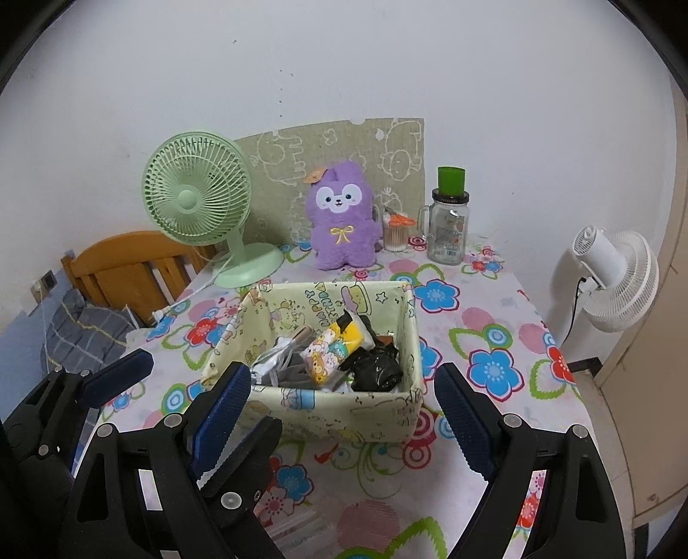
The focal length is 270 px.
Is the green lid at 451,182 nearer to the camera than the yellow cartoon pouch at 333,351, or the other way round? The yellow cartoon pouch, it seems.
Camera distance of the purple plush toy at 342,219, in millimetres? Around 487 mm.
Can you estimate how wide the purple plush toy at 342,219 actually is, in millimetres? Somewhere near 124 mm.
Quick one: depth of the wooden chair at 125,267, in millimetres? About 704 mm.
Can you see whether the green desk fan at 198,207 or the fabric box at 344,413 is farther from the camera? The green desk fan lies farther out.
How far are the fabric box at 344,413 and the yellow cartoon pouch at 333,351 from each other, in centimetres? It comes to 7.1 cm.
